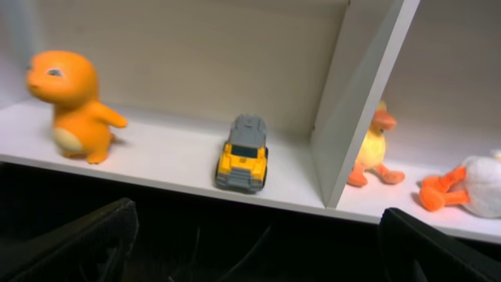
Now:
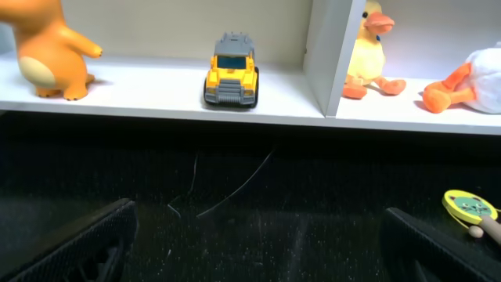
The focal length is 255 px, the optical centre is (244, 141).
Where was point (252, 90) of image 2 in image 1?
[260, 179]
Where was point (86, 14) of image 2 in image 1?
[115, 71]
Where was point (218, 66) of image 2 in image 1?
[232, 153]
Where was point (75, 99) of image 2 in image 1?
[96, 163]
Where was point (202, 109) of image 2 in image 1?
[212, 187]
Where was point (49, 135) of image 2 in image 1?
[64, 181]
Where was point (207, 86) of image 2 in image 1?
[219, 170]
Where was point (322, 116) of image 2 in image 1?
[323, 206]
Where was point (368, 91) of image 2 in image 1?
[369, 179]
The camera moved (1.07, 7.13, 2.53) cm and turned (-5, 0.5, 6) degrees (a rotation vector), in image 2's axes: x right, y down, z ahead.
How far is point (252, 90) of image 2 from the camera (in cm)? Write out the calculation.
Match in image 1: (260, 179)
Lens distortion: small
Corrected for the turn = (260, 179) rotated by (5, -0.5, -6) degrees = (260, 155)
Parallax in y = 155 - 90 = 65 px
Pixels from centre = 155 - 141 = 14 px
Depth = (focal length * move down - pixels from centre * move ahead) / parallax = (255 * 7.13 - 14 * 2.53) / 65 = (1818.15 - 35.42) / 65 = 1782.73 / 65 = 27.4 cm
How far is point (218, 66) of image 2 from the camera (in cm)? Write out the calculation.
Match in image 1: (232, 153)
Lens distortion: small
Corrected for the turn = (232, 153) rotated by (5, -0.5, -6) degrees = (230, 132)
Parallax in y = 132 - 66 = 66 px
Pixels from centre = 132 - 141 = -9 px
Depth = (focal length * move down - pixels from centre * move ahead) / parallax = (255 * 7.13 - (-9) * 2.53) / 66 = (1818.15 - (-22.77)) / 66 = 1840.92 / 66 = 27.9 cm
